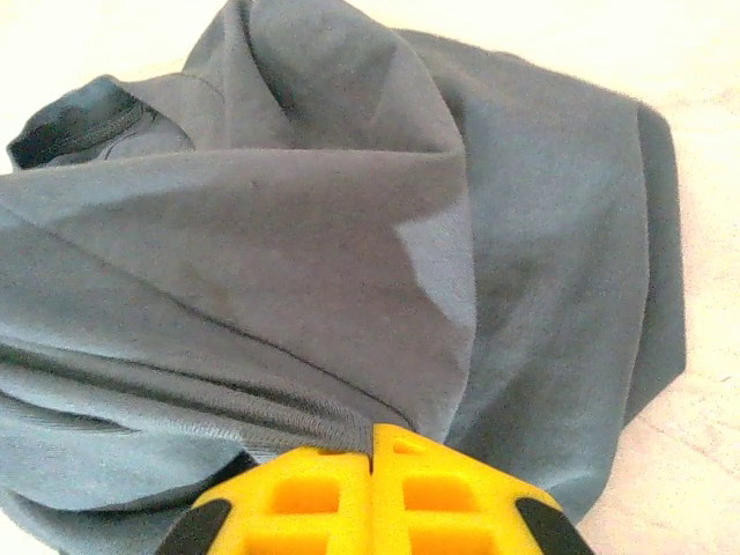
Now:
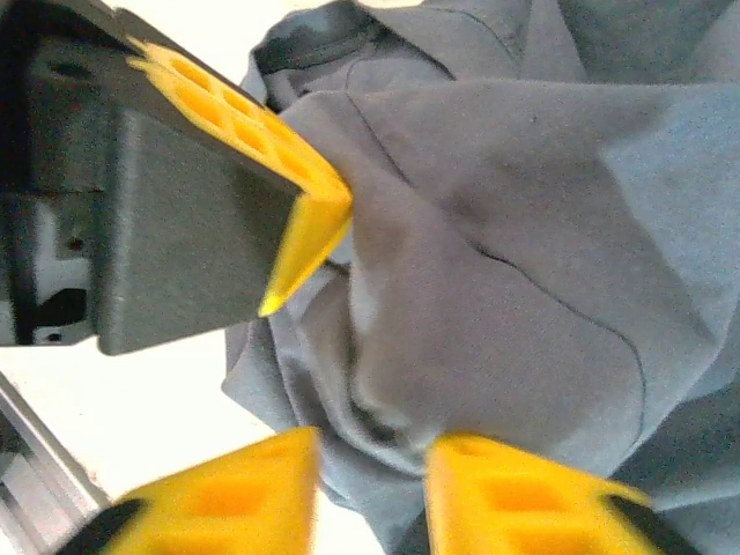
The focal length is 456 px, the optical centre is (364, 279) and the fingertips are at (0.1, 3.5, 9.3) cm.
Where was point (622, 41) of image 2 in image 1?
[325, 96]
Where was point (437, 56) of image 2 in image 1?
[183, 125]
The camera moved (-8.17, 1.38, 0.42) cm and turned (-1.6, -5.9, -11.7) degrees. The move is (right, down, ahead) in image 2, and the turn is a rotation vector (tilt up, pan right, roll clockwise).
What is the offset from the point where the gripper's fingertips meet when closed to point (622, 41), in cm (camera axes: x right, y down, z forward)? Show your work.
Same point in image 1: (325, 96)
Lens distortion: small
Corrected for the turn = (325, 96) rotated by (1.6, 5.9, 11.7) degrees = (411, 82)
Shift in x = 411 - 622 = -211 px
Pixels from centre = 411 - 364 = 47 px
Depth = (focal length · move right - pixels from centre · move ahead) / shift = (456 · (-8.17) - 47 · 0.42) / (-211) = (-3725.52 - 19.74) / (-211) = -3745.26 / (-211) = 17.8 cm
Right of the camera ≈ 10.2 cm
Down from the camera ≈ -9.4 cm
Offset = (right, down, depth) - fingertips = (10.2, -9.4, 17.8) - (0.1, 3.5, 9.3) = (10.1, -12.9, 8.5) cm
Between the fingers? no
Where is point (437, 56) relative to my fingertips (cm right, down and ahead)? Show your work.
Same point in image 1: (183, 125)
Lens distortion: small
Corrected for the turn = (183, 125) rotated by (1.6, 5.9, 11.7) degrees = (268, 88)
Shift in x = 268 - 437 = -169 px
Pixels from centre = 268 - 364 = -96 px
Depth = (focal length · move right - pixels from centre · move ahead) / shift = (456 · (-8.17) - (-96) · 0.42) / (-169) = (-3725.52 - (-40.32)) / (-169) = -3685.2 / (-169) = 21.8 cm
Right of the camera = (x - centre x) · depth / focal length = (437 - 364) · 21.8 / 456 = 3.5 cm
Down from the camera = (y - centre y) · depth / focal length = (56 - 279) · 21.8 / 456 = -10.7 cm
Offset = (right, down, depth) - fingertips = (3.5, -10.7, 21.8) - (0.1, 3.5, 9.3) = (3.4, -14.2, 12.5) cm
Between the fingers? no
